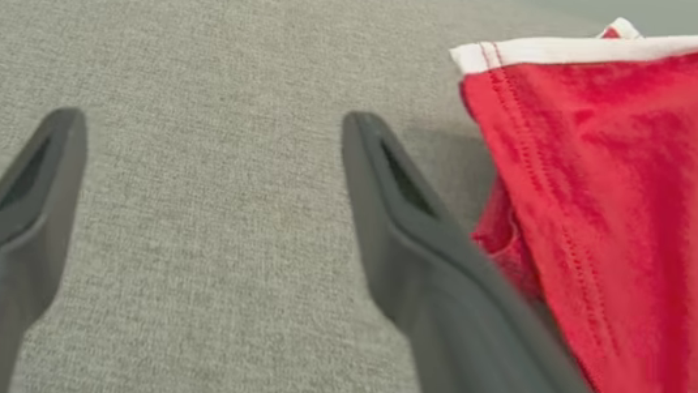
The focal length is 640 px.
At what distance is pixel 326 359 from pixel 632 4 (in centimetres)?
76.0

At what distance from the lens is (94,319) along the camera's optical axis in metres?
0.186

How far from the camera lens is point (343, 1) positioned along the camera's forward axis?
37.4cm

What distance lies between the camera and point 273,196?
0.791 ft

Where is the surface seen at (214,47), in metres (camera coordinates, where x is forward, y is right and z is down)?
(0.293, -0.062, -0.070)

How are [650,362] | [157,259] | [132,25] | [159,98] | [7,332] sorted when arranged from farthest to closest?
[132,25] → [159,98] → [650,362] → [157,259] → [7,332]

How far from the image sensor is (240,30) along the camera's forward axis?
1.019 ft

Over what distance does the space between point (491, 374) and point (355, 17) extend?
0.311m

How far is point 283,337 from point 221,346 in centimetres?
2.1

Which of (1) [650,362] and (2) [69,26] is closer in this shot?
(1) [650,362]

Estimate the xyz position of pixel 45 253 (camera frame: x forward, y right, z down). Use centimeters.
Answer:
(7.7, -3.8, 0.8)

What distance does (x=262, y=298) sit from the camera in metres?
0.212

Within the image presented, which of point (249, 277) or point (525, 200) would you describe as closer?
point (249, 277)

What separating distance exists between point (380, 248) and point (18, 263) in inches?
1.83

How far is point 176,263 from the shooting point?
0.681ft

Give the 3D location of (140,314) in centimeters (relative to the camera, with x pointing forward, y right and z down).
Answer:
(19.2, -6.3, 3.7)

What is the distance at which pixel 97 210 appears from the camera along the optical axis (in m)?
0.209

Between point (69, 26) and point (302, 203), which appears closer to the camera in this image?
point (302, 203)

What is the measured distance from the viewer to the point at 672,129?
0.252m

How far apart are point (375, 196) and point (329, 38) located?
257 mm

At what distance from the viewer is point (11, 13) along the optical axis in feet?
0.860

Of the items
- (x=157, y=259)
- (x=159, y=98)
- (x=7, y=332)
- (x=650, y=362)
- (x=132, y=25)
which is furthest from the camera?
(x=132, y=25)

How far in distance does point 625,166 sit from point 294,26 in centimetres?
16.5
